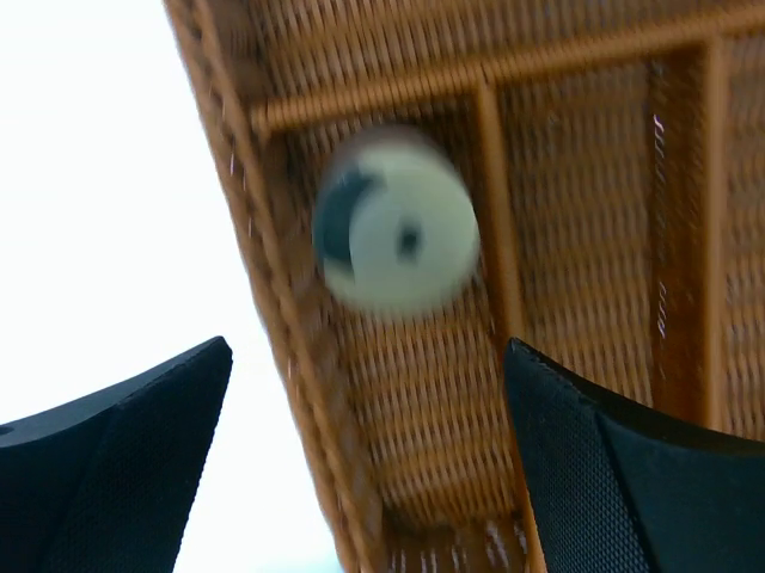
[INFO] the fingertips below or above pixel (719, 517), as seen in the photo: above
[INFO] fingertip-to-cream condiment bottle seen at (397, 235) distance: 0.038 m
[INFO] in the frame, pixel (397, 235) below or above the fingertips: above
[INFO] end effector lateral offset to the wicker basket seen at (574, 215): right 0.102 m
